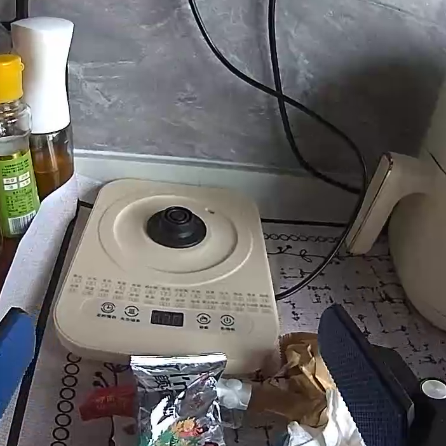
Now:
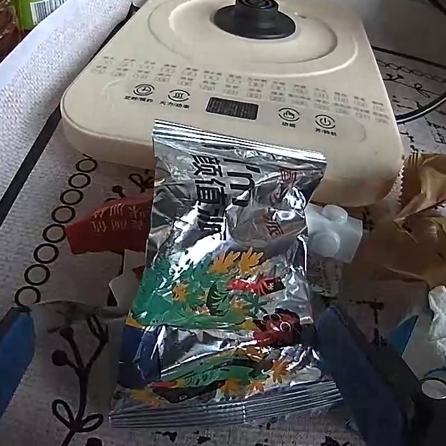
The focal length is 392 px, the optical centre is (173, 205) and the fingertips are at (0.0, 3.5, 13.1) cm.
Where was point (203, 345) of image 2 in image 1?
out of view
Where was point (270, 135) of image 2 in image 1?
[192, 338]
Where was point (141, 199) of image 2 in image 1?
[121, 388]
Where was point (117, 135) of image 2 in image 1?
[97, 346]
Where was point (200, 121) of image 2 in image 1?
[148, 333]
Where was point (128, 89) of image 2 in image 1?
[97, 308]
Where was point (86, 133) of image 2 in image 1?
[76, 344]
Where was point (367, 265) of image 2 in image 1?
[258, 408]
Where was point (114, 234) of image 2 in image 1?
[108, 410]
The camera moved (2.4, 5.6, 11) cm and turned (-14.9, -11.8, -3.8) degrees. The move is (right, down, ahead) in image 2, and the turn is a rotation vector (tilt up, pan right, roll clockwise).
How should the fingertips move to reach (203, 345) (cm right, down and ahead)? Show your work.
Same point in image 1: out of view, so can't triangulate
Depth ≈ 10.5 cm
Right of the camera ≈ 0.8 cm
Down from the camera ≈ 4.0 cm
Offset = (right, down, depth) - fingertips = (0.8, 4.0, 10.5) - (0.0, 3.5, 13.1) = (0.8, 0.5, -2.6) cm
Is that point where the fingertips would close? maybe
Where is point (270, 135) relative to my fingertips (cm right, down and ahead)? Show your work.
Same point in image 1: (192, 338)
Lens distortion: too large to triangulate
Depth ≈ 16.7 cm
Right of the camera ≈ 4.3 cm
Down from the camera ≈ -3.1 cm
Offset = (right, down, depth) - fingertips = (4.3, -3.1, 16.7) - (0.0, 3.5, 13.1) = (4.3, -6.6, 3.6) cm
Is that point where the fingertips would close? no
